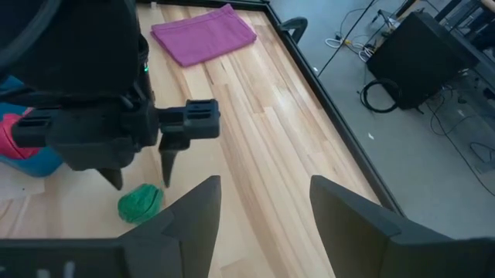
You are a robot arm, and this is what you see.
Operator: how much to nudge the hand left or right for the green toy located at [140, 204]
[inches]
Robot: 5.6 inches left
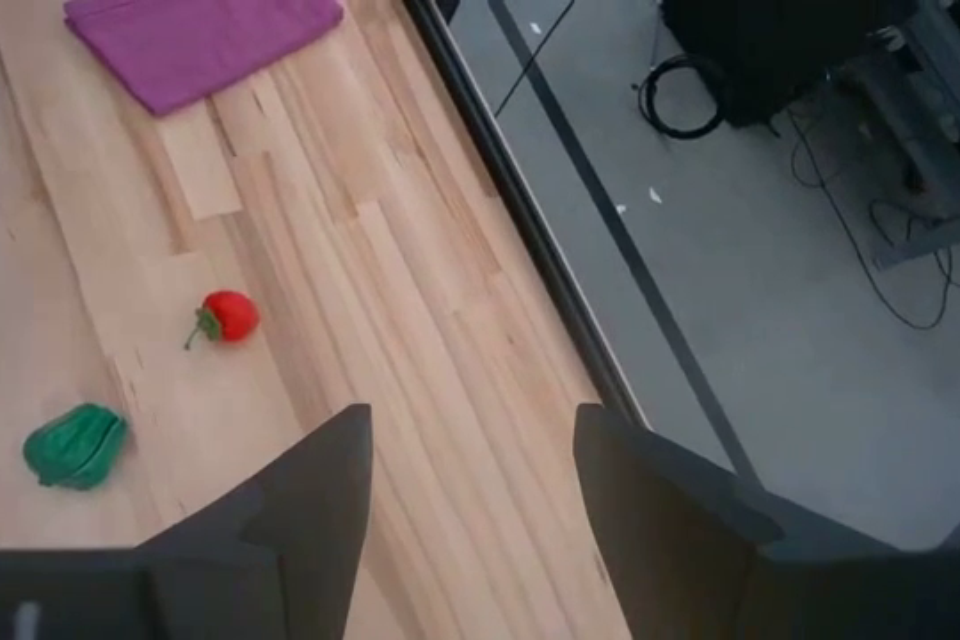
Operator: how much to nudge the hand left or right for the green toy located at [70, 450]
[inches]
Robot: 9.1 inches left
